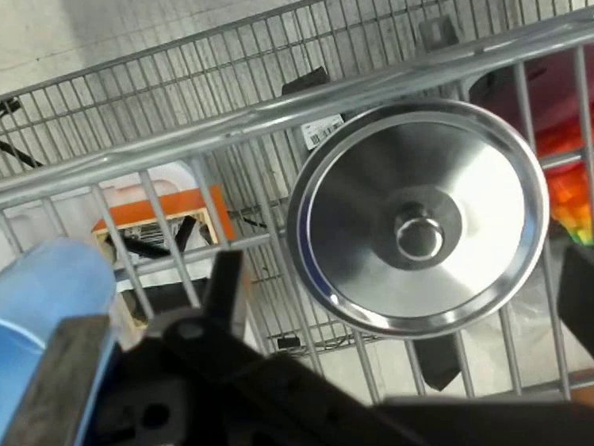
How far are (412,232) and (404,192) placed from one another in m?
0.01

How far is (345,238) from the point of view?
0.743ft

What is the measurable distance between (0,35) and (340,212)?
2.781ft

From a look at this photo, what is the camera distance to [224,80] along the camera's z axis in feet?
2.92

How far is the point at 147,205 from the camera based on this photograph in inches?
24.57

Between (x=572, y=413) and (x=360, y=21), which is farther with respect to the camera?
(x=360, y=21)

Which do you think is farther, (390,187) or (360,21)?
(360,21)

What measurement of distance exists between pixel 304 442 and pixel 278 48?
2.743 feet

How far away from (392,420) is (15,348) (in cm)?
16.6

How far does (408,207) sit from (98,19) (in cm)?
79.1

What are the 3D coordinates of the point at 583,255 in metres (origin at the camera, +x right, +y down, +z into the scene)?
(0.072, 0.008, 0.147)

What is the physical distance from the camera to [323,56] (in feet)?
2.87

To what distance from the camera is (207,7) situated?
855 mm

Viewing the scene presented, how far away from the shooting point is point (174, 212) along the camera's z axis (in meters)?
0.61

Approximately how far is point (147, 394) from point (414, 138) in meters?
0.13

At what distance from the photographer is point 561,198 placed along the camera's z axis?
21.45 inches

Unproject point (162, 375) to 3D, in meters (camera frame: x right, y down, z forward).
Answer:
(-0.026, 0.029, 0.113)

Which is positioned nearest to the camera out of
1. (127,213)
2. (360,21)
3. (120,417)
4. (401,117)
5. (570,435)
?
(570,435)

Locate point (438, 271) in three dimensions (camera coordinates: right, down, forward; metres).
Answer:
(0.052, 0.018, 0.215)

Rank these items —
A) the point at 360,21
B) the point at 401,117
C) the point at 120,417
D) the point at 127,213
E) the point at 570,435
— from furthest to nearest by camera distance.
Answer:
the point at 360,21 → the point at 127,213 → the point at 401,117 → the point at 120,417 → the point at 570,435

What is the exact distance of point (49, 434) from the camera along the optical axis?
3.26 inches

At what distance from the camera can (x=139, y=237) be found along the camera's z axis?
0.63 m

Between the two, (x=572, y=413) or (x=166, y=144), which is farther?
(x=166, y=144)
